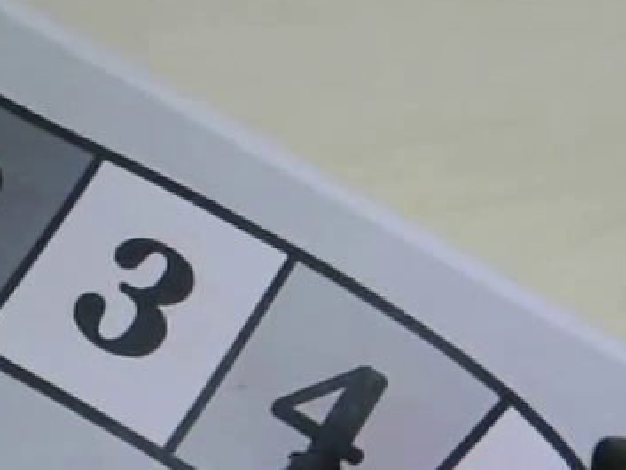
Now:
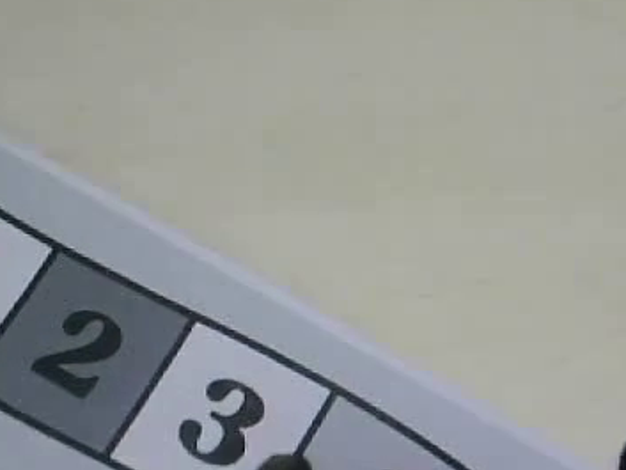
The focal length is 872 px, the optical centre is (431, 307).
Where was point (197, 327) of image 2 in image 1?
[106, 167]
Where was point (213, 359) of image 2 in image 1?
[126, 210]
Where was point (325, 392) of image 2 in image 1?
[280, 258]
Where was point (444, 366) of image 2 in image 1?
[448, 225]
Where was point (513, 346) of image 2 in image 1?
[546, 200]
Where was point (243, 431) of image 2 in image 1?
[164, 310]
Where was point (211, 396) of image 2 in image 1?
[122, 261]
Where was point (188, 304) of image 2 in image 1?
[95, 137]
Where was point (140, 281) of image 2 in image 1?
[31, 107]
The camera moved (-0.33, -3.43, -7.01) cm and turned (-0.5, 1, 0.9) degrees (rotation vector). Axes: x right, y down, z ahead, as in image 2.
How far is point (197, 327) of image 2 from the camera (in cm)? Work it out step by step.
Match in image 1: (106, 167)
Lens distortion: small
Corrected for the turn = (106, 167) rotated by (0.5, -1, -0.9) degrees = (86, 164)
Disparity in y = 164 − 327 = -163 px
Pixels from centre = 164 − 307 = -143 px
Depth = (focal length × move down − pixels from centre × move ahead) ÷ disparity = (872 × (-3.43) − (-143) × (-7.01)) ÷ (-163) = (-2990.96 − 1002.43) ÷ (-163) = -3993.39 ÷ (-163) = 24.5 cm
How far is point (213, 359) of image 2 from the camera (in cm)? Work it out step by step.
Match in image 1: (126, 210)
Lens distortion: small
Corrected for the turn = (126, 210) rotated by (0.5, -1, -0.9) degrees = (107, 207)
Disparity in y = 207 − 359 = -152 px
Pixels from centre = 207 − 307 = -100 px
Depth = (focal length × move down − pixels from centre × move ahead) ÷ disparity = (872 × (-3.43) − (-100) × (-7.01)) ÷ (-152) = (-2990.96 − 701) ÷ (-152) = -3691.96 ÷ (-152) = 24.3 cm
